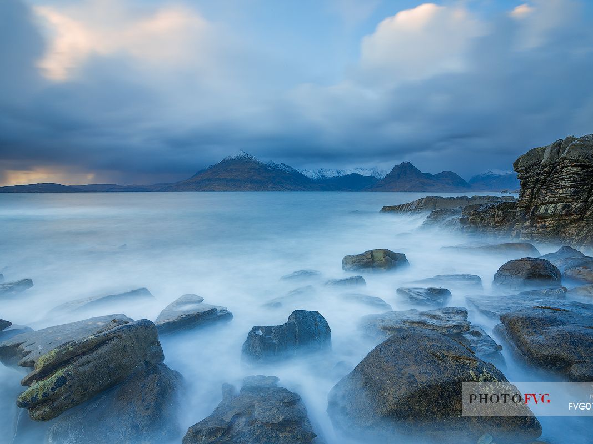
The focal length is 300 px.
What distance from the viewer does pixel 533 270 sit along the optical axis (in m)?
9.39

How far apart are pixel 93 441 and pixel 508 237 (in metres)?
20.4

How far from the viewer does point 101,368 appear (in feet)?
15.4

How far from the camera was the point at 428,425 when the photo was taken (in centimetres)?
398

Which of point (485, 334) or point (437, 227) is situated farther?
point (437, 227)

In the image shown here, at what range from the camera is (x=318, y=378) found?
608cm

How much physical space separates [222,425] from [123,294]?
7.74 m

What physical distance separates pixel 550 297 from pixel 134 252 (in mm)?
20287

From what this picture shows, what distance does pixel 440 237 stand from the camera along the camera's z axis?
22.0m

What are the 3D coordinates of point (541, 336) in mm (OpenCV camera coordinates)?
(4376, 2052, 5443)

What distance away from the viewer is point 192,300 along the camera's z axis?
9.58 m

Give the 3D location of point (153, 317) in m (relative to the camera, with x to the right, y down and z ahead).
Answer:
(-4.39, 2.93, 8.97)

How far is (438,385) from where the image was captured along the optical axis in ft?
13.0

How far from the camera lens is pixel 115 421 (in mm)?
4463

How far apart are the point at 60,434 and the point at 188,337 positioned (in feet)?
11.3

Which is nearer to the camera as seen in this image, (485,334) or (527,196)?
(485,334)

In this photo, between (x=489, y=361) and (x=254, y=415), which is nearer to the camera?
(x=254, y=415)

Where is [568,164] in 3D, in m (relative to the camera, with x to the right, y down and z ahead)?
(13.09, -2.77, 14.70)

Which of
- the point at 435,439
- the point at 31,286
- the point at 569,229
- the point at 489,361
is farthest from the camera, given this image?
the point at 569,229

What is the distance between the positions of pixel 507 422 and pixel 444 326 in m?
2.82

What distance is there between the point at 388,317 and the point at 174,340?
216 inches

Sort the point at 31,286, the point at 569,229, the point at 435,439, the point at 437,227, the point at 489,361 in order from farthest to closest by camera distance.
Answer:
the point at 437,227
the point at 569,229
the point at 31,286
the point at 489,361
the point at 435,439

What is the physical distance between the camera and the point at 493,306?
26.2 ft
